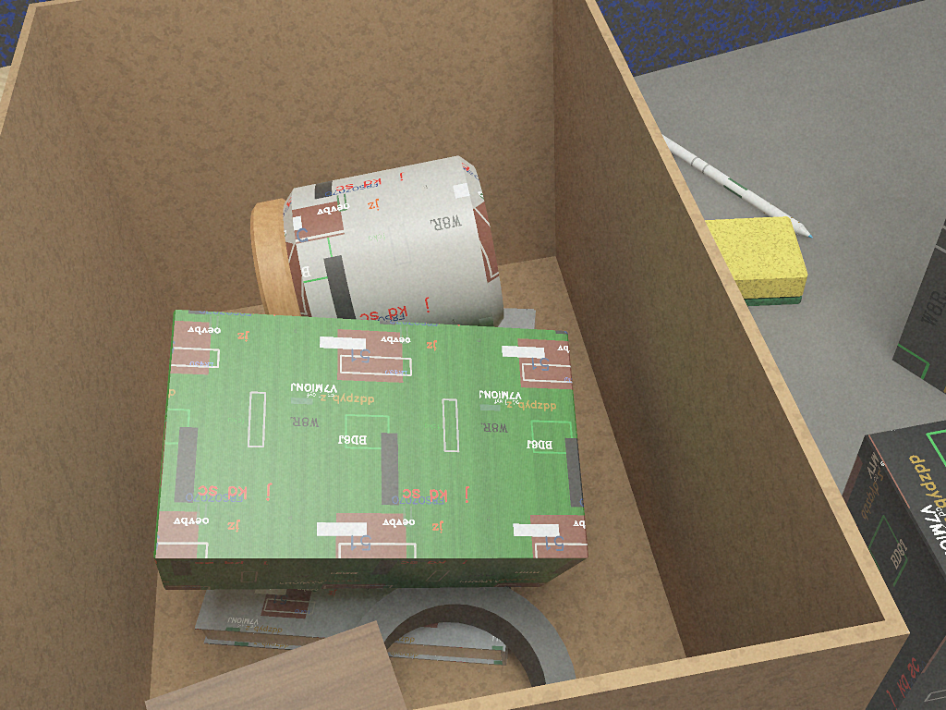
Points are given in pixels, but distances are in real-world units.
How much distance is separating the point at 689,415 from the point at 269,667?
18.1 cm

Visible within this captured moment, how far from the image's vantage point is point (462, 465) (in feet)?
1.267

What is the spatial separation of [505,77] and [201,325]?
24.1cm

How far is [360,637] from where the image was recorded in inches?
14.00

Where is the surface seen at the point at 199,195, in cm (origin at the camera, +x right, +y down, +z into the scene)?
(-15.8, -9.2, 55.8)

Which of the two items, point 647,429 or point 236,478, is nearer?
point 236,478

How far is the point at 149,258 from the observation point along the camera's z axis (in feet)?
1.923

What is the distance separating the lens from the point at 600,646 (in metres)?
0.458

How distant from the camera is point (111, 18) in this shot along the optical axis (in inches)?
18.64

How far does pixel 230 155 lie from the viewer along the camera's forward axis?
54.2 cm

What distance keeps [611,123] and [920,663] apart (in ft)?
0.821

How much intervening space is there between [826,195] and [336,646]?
18.83 inches

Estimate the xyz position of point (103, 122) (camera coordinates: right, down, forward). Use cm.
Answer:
(-19.7, -12.3, 51.4)

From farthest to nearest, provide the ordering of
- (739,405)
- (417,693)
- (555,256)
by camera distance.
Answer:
1. (555,256)
2. (417,693)
3. (739,405)

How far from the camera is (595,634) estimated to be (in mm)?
463

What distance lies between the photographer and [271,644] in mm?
470

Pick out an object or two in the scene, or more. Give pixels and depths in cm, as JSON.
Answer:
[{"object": "box", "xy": [366, 455], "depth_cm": 37.9}]

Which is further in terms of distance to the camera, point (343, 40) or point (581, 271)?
point (581, 271)
